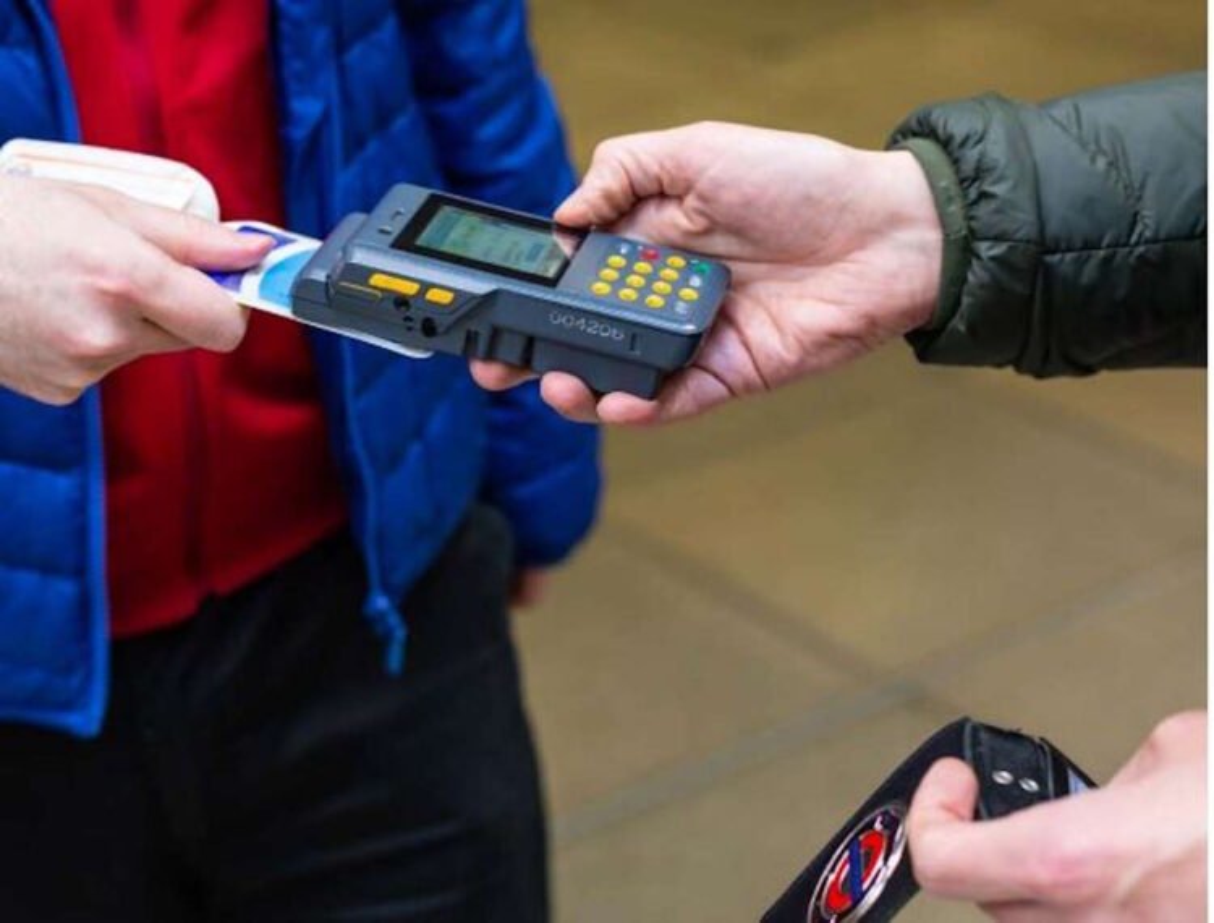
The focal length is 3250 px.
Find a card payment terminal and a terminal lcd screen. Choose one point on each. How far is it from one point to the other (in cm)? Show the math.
Card payment terminal: at (512, 289), depth ≈ 131.9 cm
Terminal lcd screen: at (491, 242), depth ≈ 135.6 cm
Gap across the image ≈ 2.4 cm
Depth gap = 135.6 - 131.9 = 3.7 cm
Distance = √(gap across the image² + depth gap²) = √(2.4² + 3.7²) = 4.4 cm
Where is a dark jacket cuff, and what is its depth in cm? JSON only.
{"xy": [947, 222], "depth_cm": 139.7}
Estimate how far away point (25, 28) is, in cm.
139.6
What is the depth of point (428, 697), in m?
1.605
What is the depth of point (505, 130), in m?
1.613
